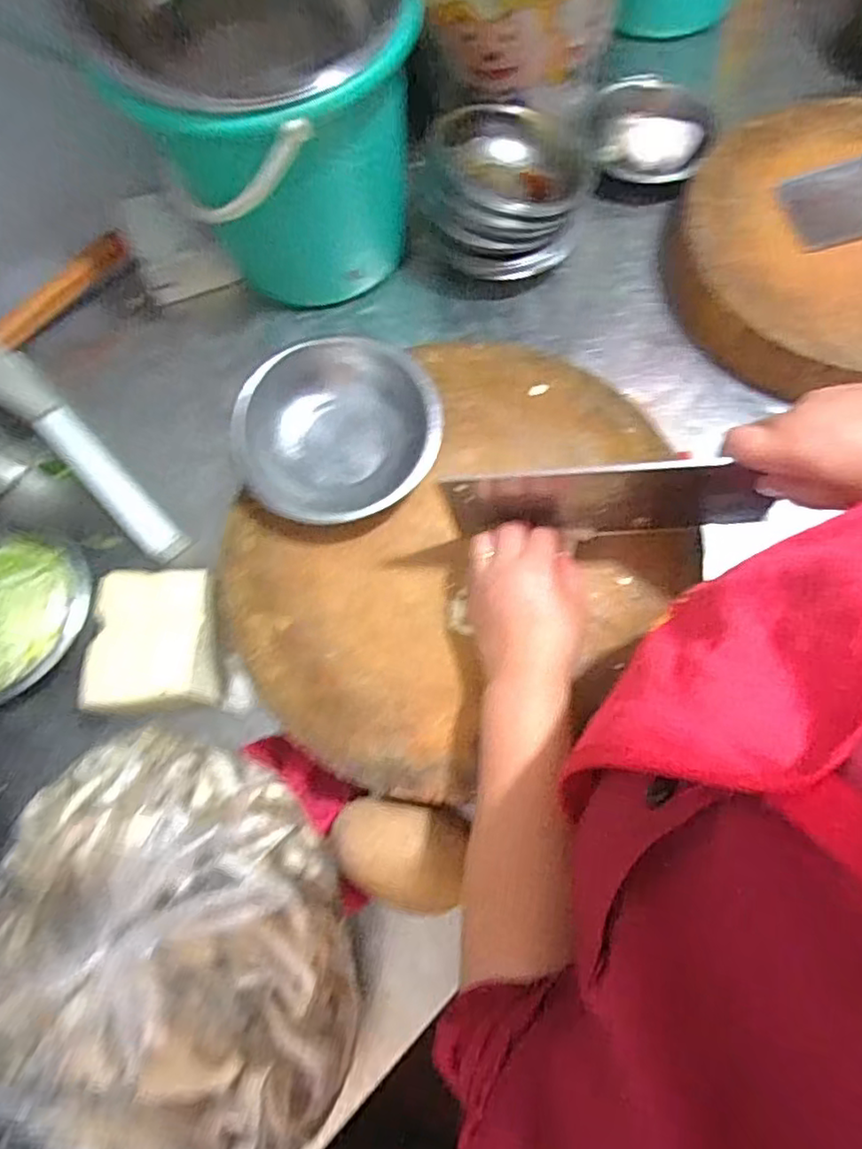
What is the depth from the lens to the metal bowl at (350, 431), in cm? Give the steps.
Edge pixels: (230, 428), (444, 428)
Physical size across the line of sight ≈ 17.9 cm
Size in the image = 444 − 230 = 214 px
Focal length ≈ 640 px
Depth = focal length × physical size ÷ size in the image = 640 × 17.9 ÷ 214 = 53.5 cm
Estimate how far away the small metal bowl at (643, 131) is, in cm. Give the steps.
Edge pixels: (586, 131), (716, 131)
Physical size across the line of sight ≈ 15.9 cm
Size in the image = 716 − 586 = 130 px
Depth = focal length × physical size ÷ size in the image = 640 × 15.9 ÷ 130 = 78.3 cm
